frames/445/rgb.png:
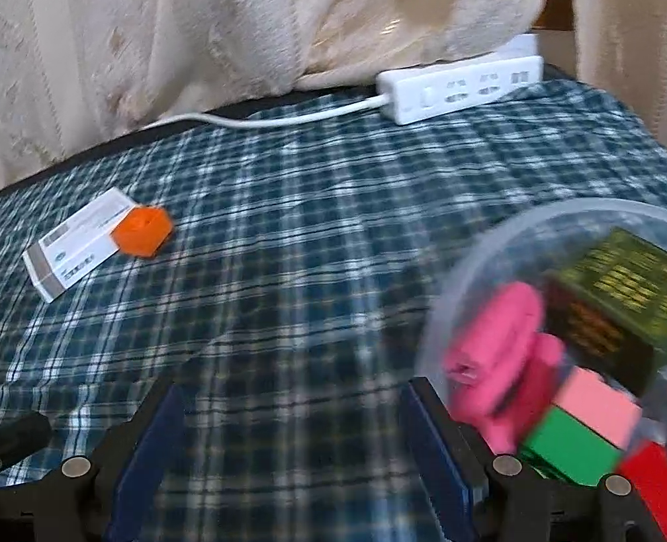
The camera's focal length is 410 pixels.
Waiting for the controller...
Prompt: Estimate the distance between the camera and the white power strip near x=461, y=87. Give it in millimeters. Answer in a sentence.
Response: The distance between the lens and the white power strip near x=461, y=87 is 342 millimetres.

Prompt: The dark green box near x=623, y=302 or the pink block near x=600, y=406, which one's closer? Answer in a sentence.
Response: Between the pink block near x=600, y=406 and the dark green box near x=623, y=302, the lens is nearest to the pink block.

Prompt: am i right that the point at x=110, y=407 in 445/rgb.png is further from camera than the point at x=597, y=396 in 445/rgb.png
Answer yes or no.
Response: yes

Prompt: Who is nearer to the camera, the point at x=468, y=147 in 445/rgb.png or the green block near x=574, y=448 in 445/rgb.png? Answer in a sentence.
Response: Between the green block near x=574, y=448 in 445/rgb.png and the point at x=468, y=147 in 445/rgb.png, the nearer to the camera turns out to be the green block near x=574, y=448 in 445/rgb.png.

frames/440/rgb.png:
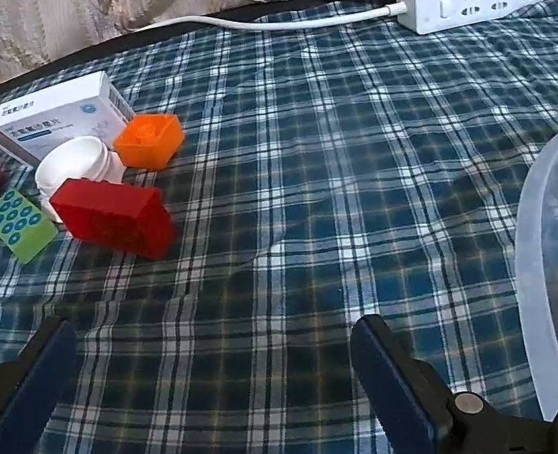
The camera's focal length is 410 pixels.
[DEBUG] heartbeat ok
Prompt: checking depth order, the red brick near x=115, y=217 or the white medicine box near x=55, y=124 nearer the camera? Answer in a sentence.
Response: Of the two, the red brick near x=115, y=217 and the white medicine box near x=55, y=124, the one nearest the camera is the red brick.

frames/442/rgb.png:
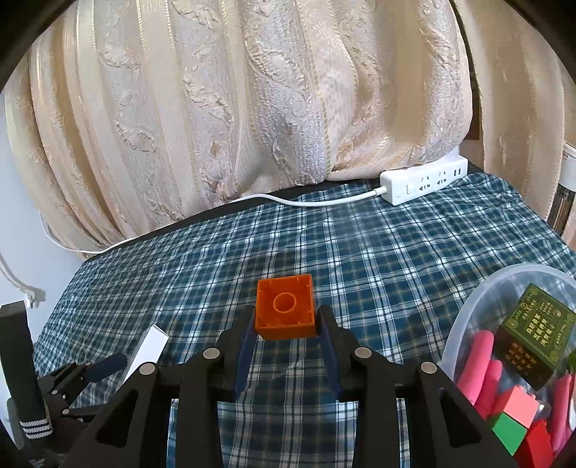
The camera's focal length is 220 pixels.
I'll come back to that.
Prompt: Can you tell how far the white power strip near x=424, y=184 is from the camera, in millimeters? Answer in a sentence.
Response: The distance from the camera to the white power strip near x=424, y=184 comes out to 278 millimetres.

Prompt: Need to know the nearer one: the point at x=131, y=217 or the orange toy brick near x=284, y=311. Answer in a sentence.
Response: From the camera's viewpoint, the closer of the point at x=131, y=217 and the orange toy brick near x=284, y=311 is the orange toy brick near x=284, y=311.

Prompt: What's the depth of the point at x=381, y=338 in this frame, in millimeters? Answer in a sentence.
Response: The distance from the camera to the point at x=381, y=338 comes out to 159 millimetres.

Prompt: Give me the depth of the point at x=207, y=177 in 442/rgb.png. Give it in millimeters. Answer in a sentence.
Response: The point at x=207, y=177 in 442/rgb.png appears at a camera distance of 387 millimetres.

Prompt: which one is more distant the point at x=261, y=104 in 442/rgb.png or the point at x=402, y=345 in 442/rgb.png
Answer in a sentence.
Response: Looking at the point at x=261, y=104 in 442/rgb.png and the point at x=402, y=345 in 442/rgb.png, the one further back is the point at x=261, y=104 in 442/rgb.png.

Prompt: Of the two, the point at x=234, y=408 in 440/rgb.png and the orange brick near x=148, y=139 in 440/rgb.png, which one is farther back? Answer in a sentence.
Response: Between the point at x=234, y=408 in 440/rgb.png and the orange brick near x=148, y=139 in 440/rgb.png, the greater distance from the camera belongs to the orange brick near x=148, y=139 in 440/rgb.png.

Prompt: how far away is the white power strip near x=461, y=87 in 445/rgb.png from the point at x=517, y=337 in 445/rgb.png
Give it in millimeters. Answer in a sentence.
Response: Between the point at x=517, y=337 in 445/rgb.png and the white power strip near x=461, y=87 in 445/rgb.png, the distance is 280 millimetres.

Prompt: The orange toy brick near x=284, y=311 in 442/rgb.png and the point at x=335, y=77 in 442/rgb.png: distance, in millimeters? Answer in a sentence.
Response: Going straight from the orange toy brick near x=284, y=311 in 442/rgb.png to the point at x=335, y=77 in 442/rgb.png covers 316 millimetres.

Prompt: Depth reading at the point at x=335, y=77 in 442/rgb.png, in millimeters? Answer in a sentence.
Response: From the lens, the point at x=335, y=77 in 442/rgb.png is about 238 millimetres away.

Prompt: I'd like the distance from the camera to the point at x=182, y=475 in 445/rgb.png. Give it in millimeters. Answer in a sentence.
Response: Along the camera's viewing axis, the point at x=182, y=475 in 445/rgb.png is 153 millimetres out.

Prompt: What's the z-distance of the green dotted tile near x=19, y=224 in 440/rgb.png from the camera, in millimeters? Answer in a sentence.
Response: The distance from the camera to the green dotted tile near x=19, y=224 in 440/rgb.png is 209 millimetres.

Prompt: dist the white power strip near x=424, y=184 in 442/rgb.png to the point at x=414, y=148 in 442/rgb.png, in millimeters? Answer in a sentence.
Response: Measured point to point, the white power strip near x=424, y=184 in 442/rgb.png and the point at x=414, y=148 in 442/rgb.png are 64 millimetres apart.

